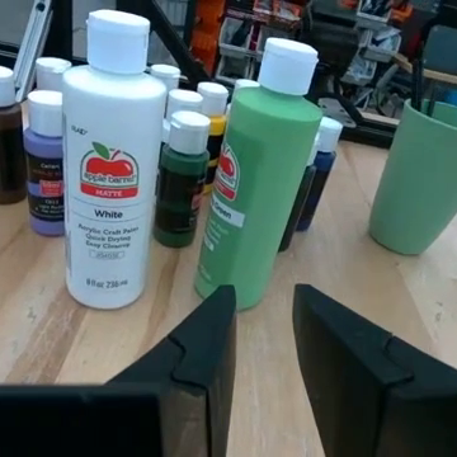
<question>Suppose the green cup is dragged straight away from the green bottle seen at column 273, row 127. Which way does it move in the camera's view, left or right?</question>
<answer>right</answer>
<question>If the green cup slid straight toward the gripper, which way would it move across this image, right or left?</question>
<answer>left</answer>
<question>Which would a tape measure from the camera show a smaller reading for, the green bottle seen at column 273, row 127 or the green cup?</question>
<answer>the green bottle</answer>
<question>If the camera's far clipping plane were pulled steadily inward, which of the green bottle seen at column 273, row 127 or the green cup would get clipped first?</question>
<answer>the green cup</answer>
